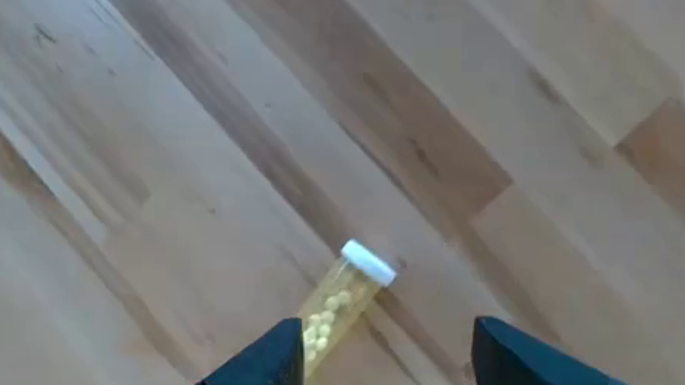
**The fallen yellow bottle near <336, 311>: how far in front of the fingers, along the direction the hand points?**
Approximately 11.9 cm.

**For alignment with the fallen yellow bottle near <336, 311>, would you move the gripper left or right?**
Left.

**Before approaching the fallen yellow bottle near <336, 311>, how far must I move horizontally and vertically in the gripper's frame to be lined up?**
1.7 cm left / 5.6 cm down.

